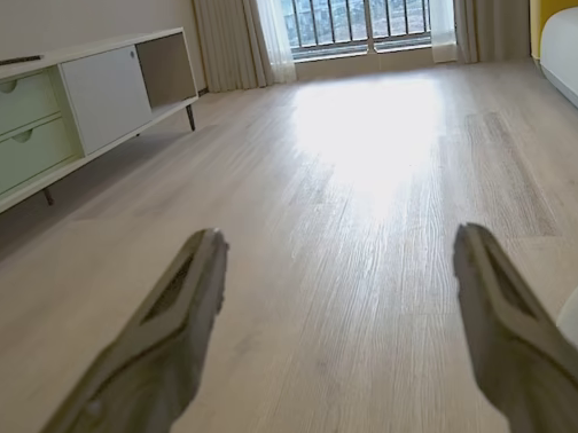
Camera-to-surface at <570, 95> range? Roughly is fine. 202 cm
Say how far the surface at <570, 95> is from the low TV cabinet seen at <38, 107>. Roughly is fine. 182 cm
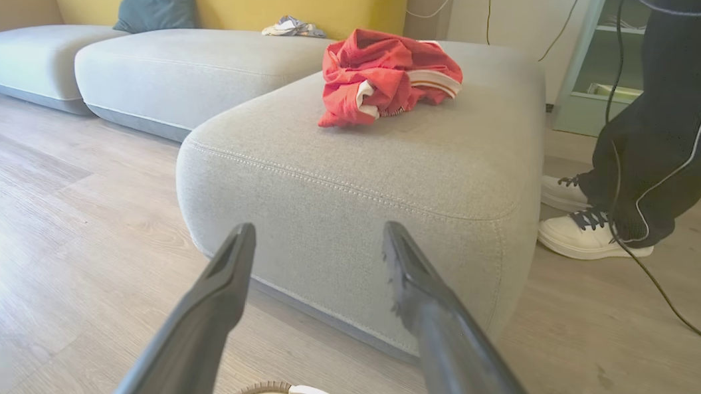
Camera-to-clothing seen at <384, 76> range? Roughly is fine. 45 cm
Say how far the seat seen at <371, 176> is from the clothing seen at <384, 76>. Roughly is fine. 15 cm
